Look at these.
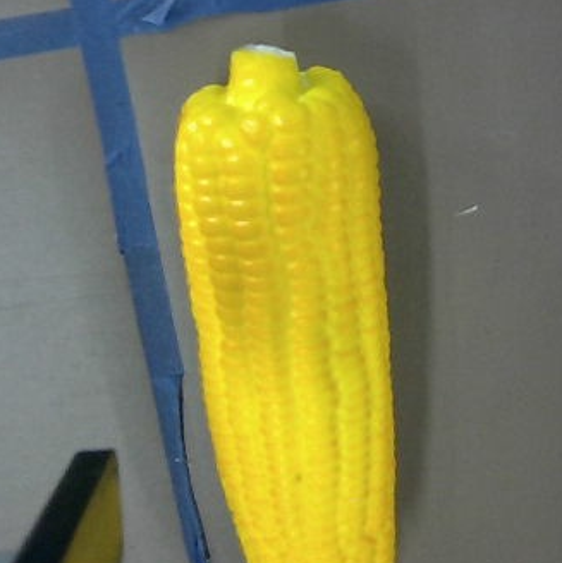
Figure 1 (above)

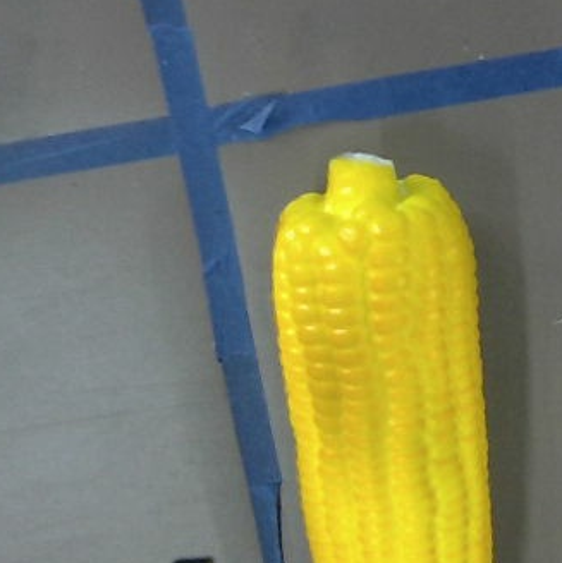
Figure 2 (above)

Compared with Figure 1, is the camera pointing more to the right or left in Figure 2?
left
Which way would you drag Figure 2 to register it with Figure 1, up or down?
up
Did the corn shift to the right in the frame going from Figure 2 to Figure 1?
no
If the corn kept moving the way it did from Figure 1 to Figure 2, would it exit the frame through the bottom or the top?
the bottom
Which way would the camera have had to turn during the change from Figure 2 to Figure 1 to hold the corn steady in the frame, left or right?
left
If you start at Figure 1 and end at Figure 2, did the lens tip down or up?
up
